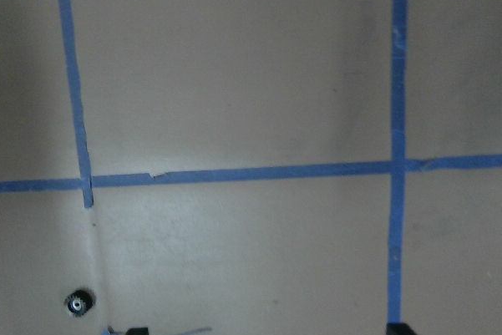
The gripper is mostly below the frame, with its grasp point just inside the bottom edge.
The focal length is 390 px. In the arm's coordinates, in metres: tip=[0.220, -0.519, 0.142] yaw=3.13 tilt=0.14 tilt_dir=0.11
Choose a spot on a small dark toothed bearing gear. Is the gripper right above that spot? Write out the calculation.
Small dark toothed bearing gear: at (79, 302)
Where the gripper would land: (279, 240)
Offset right in the image ≈ -0.173 m
Offset up in the image ≈ -0.056 m
Image right, in the arm's axes = (cos(yaw), sin(yaw)) = (cos(3.13), sin(3.13)) = (-1.000, 0.012)
Image up, in the arm's axes = (-sin(yaw), cos(yaw)) = (-0.012, -1.000)
Move = offset right × image right + offset up × image up = -0.173 × (-1.000, 0.012) + (-0.056) × (-0.012, -1.000) = (0.174, 0.054) m
Goal = tip + move = (0.220, -0.519) + (0.174, 0.054) = (0.394, -0.465) m
Length of the move = √(0.174² + 0.054²) = 0.182 m
Lined up (within 0.02 m)? 0.182 ≥ 0.02, so no
